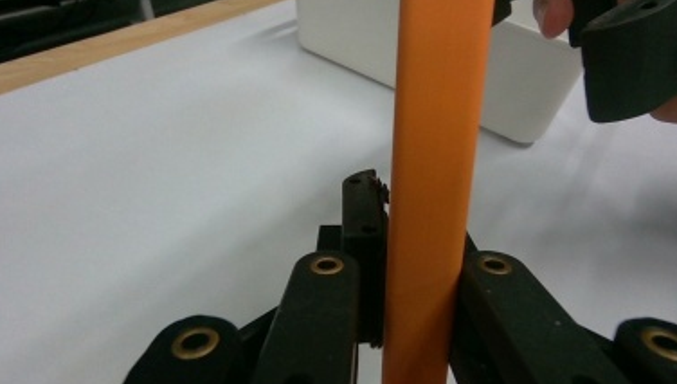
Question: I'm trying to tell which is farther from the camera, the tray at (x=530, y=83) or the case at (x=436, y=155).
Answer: the tray

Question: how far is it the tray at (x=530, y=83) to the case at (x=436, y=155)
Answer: approximately 0.272m

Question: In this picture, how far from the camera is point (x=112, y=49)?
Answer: approximately 0.424m

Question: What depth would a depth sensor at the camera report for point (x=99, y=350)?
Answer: approximately 0.192m

